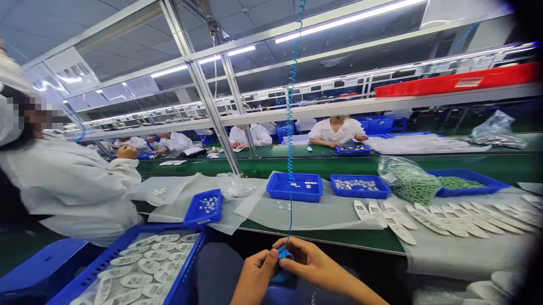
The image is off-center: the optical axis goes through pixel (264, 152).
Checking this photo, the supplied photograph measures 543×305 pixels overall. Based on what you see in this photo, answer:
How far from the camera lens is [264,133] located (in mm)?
1624

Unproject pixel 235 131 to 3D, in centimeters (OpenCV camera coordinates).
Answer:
(-37.0, -35.5, 172.4)

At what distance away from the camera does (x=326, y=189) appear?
647mm

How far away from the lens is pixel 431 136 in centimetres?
105.2

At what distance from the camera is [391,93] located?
573 mm

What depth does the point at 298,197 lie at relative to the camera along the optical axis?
23.83 inches

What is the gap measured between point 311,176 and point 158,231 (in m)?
0.92

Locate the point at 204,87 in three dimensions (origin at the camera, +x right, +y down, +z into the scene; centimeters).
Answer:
(-26.6, -38.7, 59.4)

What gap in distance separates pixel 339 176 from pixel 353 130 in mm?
881

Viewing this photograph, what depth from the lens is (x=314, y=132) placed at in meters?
1.38

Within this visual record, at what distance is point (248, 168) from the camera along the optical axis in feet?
5.74

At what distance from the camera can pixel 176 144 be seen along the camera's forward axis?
1893 mm

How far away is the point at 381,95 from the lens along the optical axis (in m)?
0.66

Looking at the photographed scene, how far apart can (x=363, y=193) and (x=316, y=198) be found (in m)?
0.21

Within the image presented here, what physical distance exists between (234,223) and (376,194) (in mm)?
620

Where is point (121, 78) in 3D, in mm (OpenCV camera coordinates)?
(-635, -438, 590)
